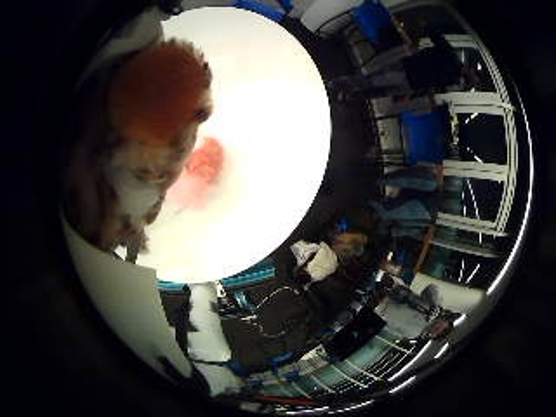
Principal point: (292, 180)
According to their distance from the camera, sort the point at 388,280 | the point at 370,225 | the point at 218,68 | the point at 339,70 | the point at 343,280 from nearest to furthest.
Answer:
the point at 218,68 < the point at 388,280 < the point at 343,280 < the point at 339,70 < the point at 370,225

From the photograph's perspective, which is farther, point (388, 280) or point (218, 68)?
point (388, 280)

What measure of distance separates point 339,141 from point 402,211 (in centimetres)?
104.6

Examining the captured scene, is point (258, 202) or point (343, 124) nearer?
point (258, 202)

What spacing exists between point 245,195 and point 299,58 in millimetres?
553

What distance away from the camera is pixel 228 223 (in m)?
0.34

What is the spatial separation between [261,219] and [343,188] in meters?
1.41

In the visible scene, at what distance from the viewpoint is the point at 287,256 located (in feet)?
4.17

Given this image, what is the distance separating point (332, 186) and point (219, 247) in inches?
41.53

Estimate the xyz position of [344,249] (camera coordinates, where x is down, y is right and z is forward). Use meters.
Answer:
(0.667, 0.462, 1.053)

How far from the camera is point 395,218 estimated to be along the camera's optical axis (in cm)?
96.8

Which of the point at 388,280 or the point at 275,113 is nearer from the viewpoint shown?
the point at 275,113

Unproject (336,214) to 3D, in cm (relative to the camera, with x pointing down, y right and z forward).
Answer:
(47.7, 52.5, 156.4)

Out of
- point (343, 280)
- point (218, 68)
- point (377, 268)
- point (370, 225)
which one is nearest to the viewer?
point (218, 68)

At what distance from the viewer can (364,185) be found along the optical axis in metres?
1.83

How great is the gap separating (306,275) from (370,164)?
179.4 cm

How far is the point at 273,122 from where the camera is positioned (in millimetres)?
381

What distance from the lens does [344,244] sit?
1046 mm

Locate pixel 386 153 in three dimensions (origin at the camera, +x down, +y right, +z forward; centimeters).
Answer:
(-39.5, 158.0, 192.6)

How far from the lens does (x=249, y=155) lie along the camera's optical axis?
1.168ft

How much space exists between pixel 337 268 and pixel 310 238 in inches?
25.03

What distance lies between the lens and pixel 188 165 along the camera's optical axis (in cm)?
21.6

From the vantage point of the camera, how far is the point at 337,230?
121.5 cm
